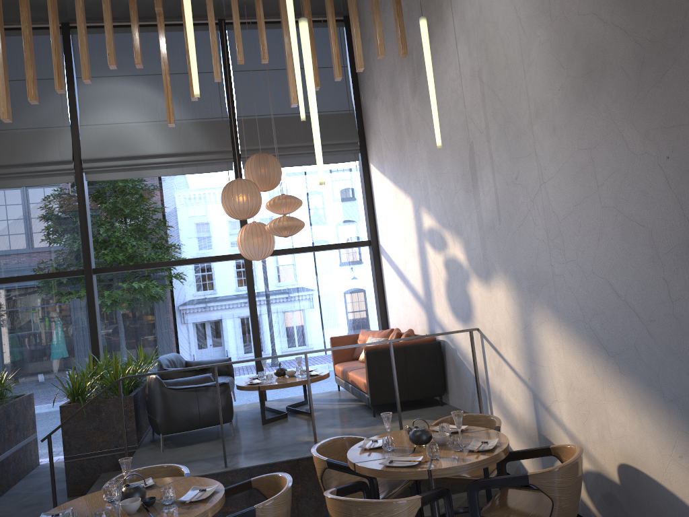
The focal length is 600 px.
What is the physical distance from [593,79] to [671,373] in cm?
169

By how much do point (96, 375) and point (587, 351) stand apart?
5132 millimetres

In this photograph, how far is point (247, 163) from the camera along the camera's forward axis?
23.7ft

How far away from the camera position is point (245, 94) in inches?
331

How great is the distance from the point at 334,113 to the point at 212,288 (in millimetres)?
3048

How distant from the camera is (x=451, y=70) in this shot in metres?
5.42

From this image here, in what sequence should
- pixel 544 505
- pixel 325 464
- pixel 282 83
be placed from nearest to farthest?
pixel 544 505
pixel 325 464
pixel 282 83

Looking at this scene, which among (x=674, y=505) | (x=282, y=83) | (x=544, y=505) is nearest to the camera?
(x=674, y=505)

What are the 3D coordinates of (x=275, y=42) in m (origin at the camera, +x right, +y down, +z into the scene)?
(-0.99, -3.09, 8.56)

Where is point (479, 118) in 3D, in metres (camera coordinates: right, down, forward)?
(1.12, -1.16, 4.97)

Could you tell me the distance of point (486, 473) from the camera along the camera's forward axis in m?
4.17

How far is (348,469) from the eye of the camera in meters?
4.05

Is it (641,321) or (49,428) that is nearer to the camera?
(641,321)

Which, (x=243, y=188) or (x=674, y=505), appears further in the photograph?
(x=243, y=188)

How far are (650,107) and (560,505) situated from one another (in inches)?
86.8

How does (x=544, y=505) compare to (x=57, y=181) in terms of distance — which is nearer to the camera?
(x=544, y=505)

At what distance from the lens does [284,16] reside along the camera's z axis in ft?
18.7

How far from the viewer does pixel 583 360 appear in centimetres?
386

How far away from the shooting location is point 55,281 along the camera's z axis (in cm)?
790

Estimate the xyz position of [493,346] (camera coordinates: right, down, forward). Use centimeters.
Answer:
(129, 76, 517)

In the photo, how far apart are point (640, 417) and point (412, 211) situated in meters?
3.93

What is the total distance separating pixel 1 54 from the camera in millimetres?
5193

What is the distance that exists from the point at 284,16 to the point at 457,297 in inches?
125
